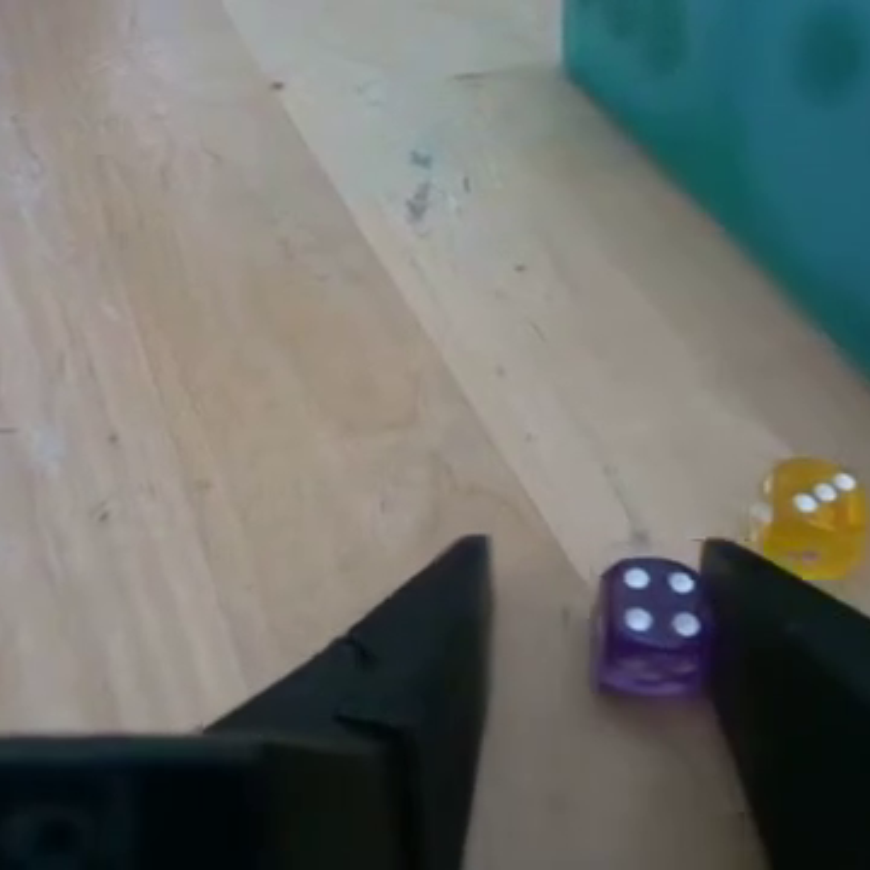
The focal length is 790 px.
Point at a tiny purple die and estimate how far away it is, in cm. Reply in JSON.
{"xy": [648, 607], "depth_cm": 8.6}
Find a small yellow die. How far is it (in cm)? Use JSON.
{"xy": [810, 532], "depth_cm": 9.5}
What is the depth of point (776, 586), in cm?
9.0
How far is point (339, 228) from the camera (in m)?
0.130
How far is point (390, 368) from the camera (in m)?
0.114
